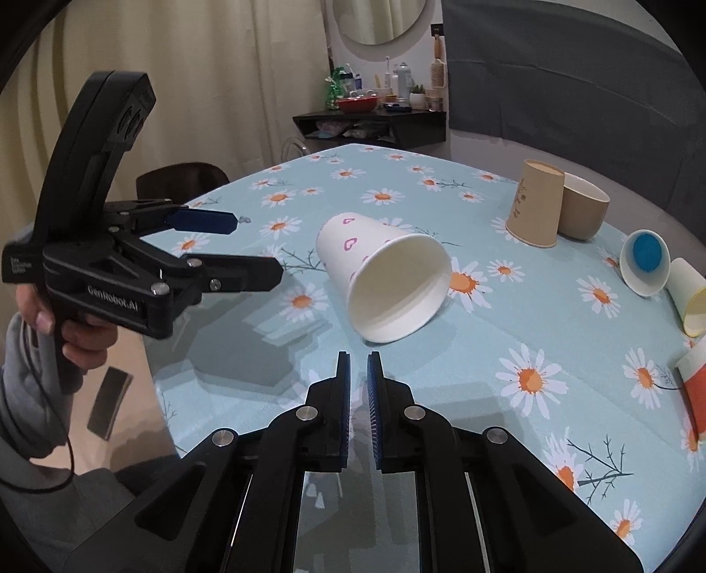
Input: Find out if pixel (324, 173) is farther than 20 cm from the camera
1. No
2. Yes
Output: 2.
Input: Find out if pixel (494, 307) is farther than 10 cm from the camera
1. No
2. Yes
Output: 2.
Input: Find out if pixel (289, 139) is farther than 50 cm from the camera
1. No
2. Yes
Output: 2.
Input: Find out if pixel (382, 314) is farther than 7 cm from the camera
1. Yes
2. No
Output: 1.
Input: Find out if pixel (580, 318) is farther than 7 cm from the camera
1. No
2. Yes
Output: 2.
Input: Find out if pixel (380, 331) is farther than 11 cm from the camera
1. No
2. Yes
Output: 2.
